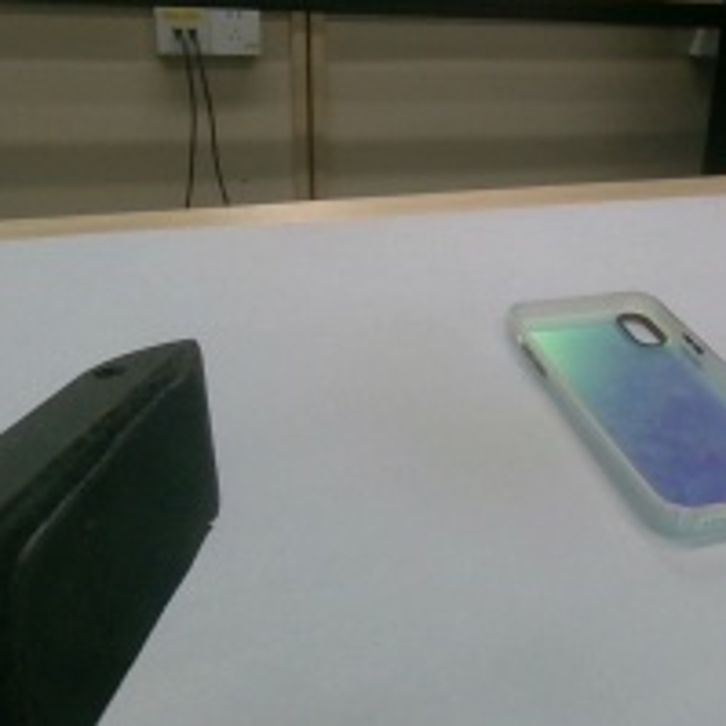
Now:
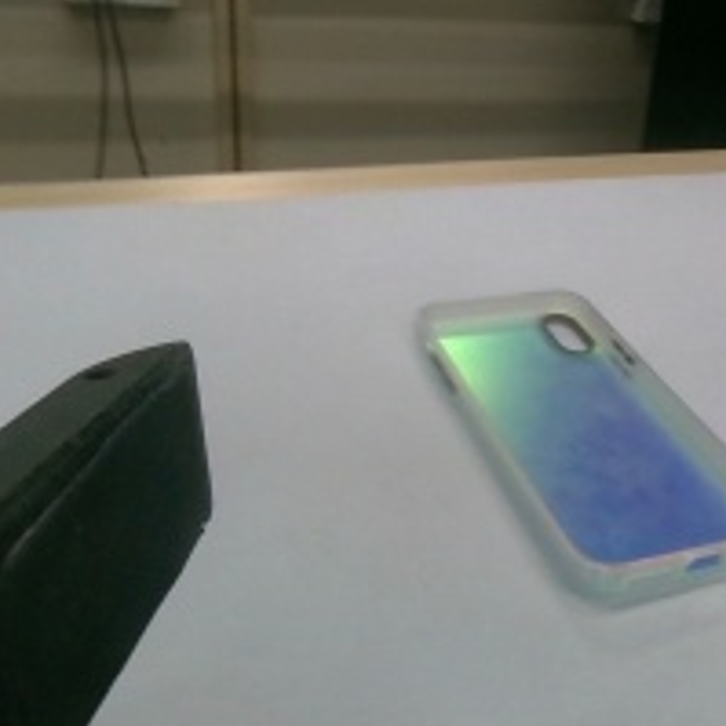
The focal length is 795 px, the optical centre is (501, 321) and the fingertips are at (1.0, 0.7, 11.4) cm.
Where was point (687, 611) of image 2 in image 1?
out of view
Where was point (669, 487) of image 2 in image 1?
out of view
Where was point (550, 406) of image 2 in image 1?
[629, 388]
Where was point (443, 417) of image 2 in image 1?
[533, 396]
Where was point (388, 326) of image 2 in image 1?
[481, 323]
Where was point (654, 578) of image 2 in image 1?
out of view
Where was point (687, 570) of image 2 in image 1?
out of view
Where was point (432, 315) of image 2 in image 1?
[520, 313]
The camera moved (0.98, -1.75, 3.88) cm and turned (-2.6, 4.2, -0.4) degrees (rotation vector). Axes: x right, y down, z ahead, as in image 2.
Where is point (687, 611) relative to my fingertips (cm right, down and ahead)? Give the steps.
Match in image 1: out of view, so can't triangulate
Estimated depth ≈ 20.5 cm
Right of the camera = (x - centre x) · depth / focal length = (687 - 501) · 20.5 / 795 = 4.8 cm
Down from the camera = (y - centre y) · depth / focal length = (611 - 321) · 20.5 / 795 = 7.5 cm
From the fingertips = (right, down, depth) - fingertips = (4.8, 7.5, 20.5) - (1.0, 0.7, 11.4) = (3.8, 6.8, 9.1) cm
Is that point where the fingertips would close? no
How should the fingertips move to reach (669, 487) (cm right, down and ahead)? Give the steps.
Match in image 1: out of view, so can't triangulate
Estimated depth ≈ 24.6 cm
Right of the camera = (x - centre x) · depth / focal length = (669 - 501) · 24.6 / 795 = 5.2 cm
Down from the camera = (y - centre y) · depth / focal length = (487 - 321) · 24.6 / 795 = 5.1 cm
From the fingertips = (right, down, depth) - fingertips = (5.2, 5.1, 24.6) - (1.0, 0.7, 11.4) = (4.2, 4.4, 13.2) cm
Is that point where the fingertips would close? no
